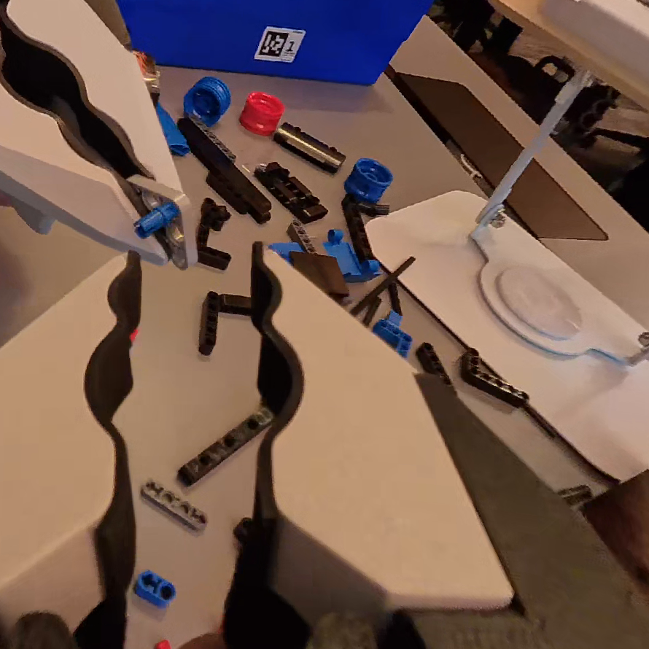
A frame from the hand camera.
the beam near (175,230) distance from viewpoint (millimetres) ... 158
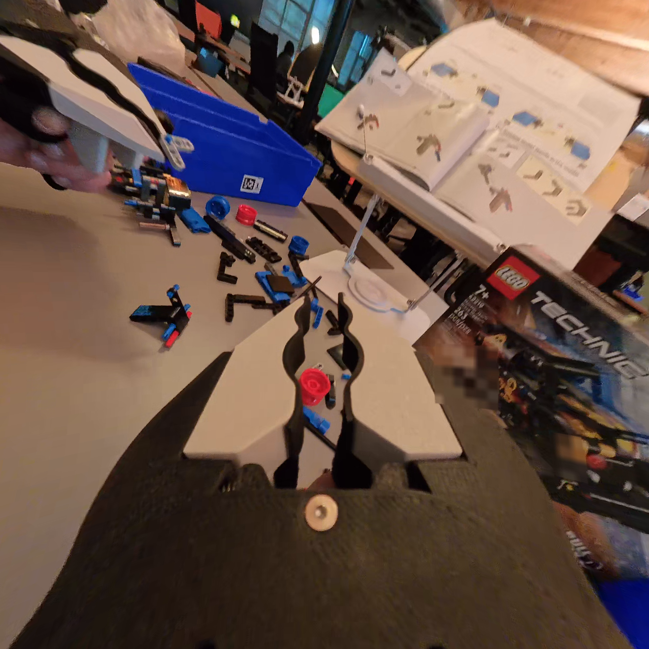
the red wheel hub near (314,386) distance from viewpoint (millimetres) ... 264
